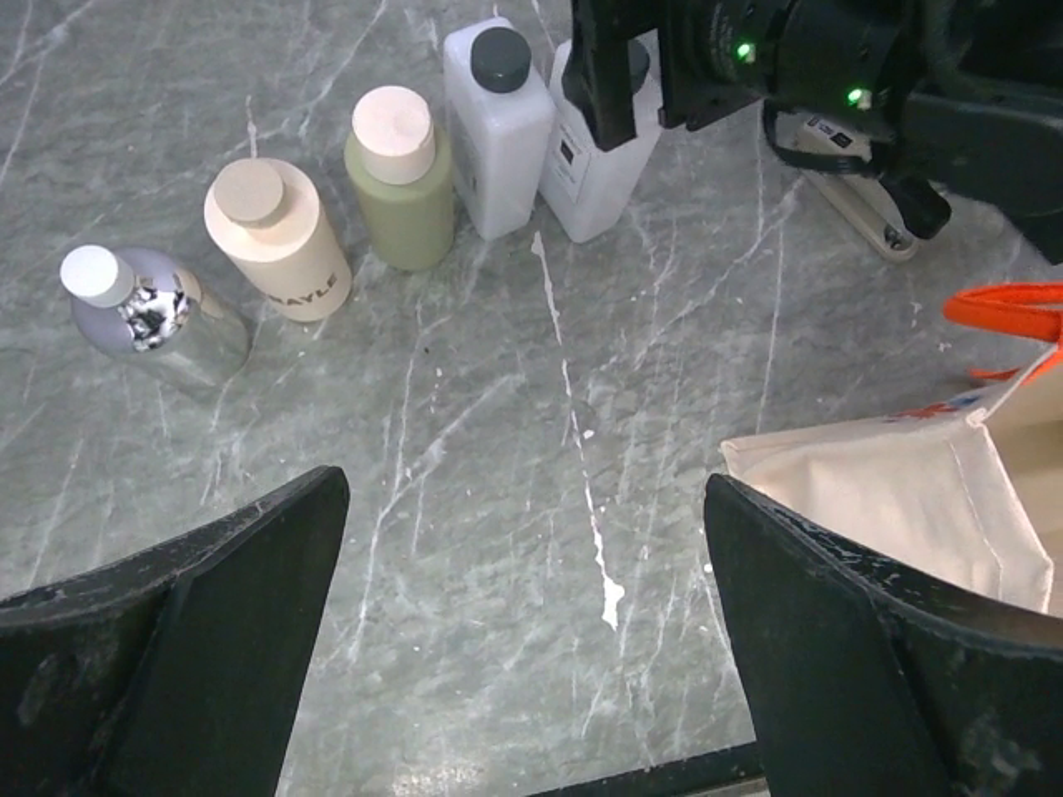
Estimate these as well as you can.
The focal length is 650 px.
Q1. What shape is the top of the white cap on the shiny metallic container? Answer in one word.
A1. Round

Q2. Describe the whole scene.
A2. Several capped bottles stand in a curved row on a grey marble-patterned surface with white veins and scratches. A cream fabric bag with an orange handle sits at the right, and black robot parts show at the top right. Two dark gripper fingers reach in from the bottom corners.

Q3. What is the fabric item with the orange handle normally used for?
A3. Carrying things

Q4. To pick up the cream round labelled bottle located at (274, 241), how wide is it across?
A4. I'd estimate 6.9 centimetres.

